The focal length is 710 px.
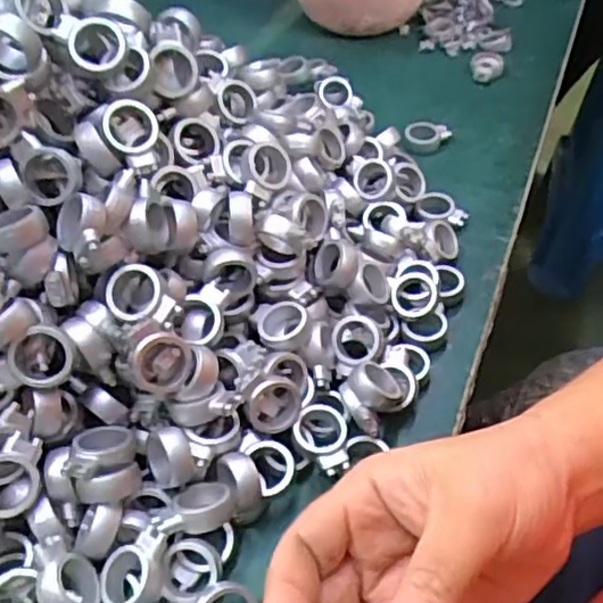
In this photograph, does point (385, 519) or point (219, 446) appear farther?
point (219, 446)

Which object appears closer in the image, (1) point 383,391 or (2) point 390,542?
(2) point 390,542

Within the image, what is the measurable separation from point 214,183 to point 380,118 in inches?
7.24

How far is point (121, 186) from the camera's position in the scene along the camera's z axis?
33.7 centimetres

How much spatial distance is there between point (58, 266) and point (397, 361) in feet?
0.54

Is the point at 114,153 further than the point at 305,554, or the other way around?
the point at 114,153

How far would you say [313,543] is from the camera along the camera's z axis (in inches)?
9.46

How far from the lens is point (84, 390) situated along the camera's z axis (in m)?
0.34

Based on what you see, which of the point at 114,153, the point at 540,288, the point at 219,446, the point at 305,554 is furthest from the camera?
the point at 540,288

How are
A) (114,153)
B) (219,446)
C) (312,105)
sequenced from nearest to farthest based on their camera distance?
(219,446) < (114,153) < (312,105)

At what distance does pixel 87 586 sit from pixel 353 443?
130 millimetres

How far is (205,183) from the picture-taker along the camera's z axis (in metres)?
0.37

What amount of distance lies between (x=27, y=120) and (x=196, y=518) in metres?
0.20

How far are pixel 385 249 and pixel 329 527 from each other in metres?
0.19

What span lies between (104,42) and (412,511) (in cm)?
27.7

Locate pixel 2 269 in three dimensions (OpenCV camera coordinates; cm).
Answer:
(-12.6, -1.3, 31.5)

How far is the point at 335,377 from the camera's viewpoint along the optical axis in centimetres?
36.3

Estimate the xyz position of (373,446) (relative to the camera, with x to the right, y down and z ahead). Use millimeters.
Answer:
(35, 70, 342)

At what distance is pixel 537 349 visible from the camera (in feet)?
3.78

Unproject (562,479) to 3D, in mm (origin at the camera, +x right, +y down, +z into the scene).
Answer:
(96, 65, 252)

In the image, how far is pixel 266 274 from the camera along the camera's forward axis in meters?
0.36

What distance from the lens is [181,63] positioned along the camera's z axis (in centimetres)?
37.8

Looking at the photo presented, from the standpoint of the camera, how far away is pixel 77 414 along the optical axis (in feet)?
1.09
